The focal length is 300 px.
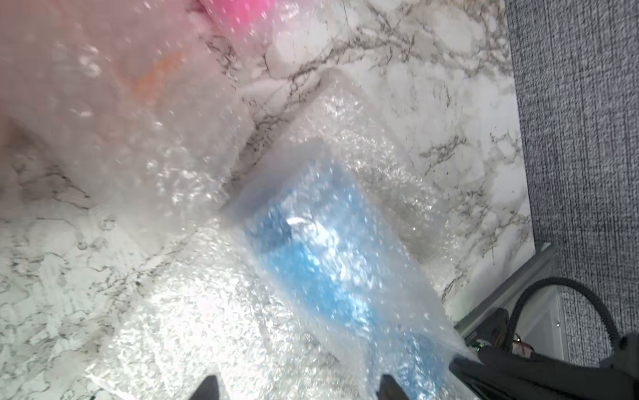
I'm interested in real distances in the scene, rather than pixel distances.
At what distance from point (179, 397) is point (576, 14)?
664 millimetres

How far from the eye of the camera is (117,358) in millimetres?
175

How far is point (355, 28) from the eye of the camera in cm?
30.0

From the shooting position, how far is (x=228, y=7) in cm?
18.9

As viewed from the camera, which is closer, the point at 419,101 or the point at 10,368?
the point at 10,368

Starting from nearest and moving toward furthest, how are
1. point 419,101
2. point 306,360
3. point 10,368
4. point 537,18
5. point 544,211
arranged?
point 10,368
point 306,360
point 419,101
point 537,18
point 544,211

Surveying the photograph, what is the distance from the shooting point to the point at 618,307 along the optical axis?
524 mm

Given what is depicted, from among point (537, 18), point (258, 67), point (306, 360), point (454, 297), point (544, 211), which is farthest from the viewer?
point (544, 211)

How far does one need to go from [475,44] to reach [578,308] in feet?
1.505

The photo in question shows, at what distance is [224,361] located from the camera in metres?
0.216

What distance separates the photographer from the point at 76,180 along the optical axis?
6.54 inches

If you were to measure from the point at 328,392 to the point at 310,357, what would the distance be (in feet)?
0.133

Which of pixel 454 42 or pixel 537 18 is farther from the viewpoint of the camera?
pixel 537 18

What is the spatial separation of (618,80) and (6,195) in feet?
2.238

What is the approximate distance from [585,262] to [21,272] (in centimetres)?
72.4

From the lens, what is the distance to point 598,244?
1.721 ft

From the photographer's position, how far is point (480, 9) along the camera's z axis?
1.424 feet

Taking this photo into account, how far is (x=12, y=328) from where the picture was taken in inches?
5.78

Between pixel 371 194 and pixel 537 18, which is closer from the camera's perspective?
pixel 371 194

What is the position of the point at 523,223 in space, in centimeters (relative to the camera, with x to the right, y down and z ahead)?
(31.6, 3.6, 50.5)

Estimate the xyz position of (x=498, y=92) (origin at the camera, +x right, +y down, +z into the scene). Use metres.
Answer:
(0.250, -0.140, 0.462)

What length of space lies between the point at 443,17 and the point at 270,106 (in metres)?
0.266

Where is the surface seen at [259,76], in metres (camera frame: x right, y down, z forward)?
(-0.048, -0.090, 0.240)
